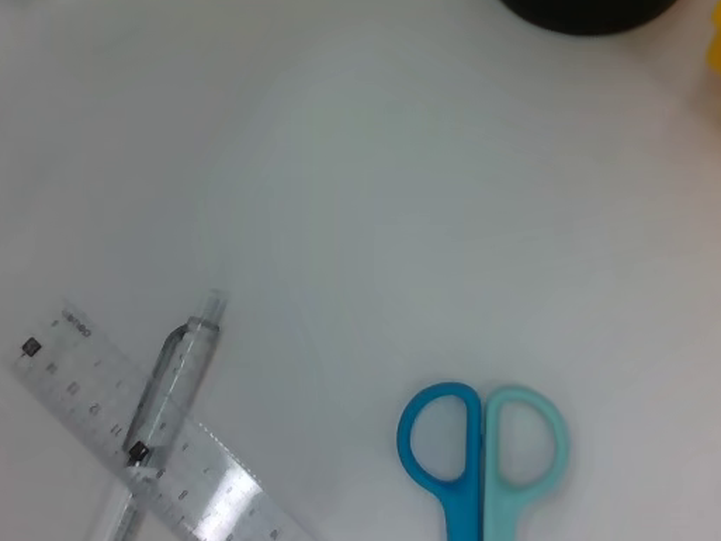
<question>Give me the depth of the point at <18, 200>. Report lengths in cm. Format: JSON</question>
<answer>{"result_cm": 31.5}</answer>
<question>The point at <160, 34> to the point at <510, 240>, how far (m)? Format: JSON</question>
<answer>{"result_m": 0.154}</answer>
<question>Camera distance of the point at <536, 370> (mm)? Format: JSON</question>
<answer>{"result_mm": 272}</answer>
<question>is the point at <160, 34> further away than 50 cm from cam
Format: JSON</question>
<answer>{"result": false}</answer>
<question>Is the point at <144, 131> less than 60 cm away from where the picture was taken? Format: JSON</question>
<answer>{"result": true}</answer>
